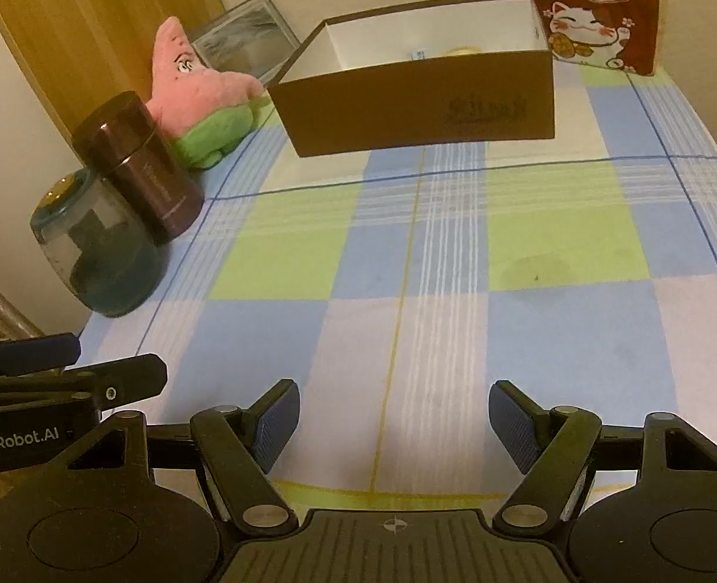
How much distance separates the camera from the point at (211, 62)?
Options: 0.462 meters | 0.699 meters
0.699 meters
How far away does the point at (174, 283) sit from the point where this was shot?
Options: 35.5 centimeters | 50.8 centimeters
50.8 centimeters
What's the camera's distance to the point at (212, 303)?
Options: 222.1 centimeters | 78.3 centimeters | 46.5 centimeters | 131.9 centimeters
46.5 centimeters
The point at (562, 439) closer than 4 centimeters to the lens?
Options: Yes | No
No
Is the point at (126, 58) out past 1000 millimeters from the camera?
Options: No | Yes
No
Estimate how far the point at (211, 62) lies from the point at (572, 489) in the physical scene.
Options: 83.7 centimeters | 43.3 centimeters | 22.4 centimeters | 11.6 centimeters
83.7 centimeters
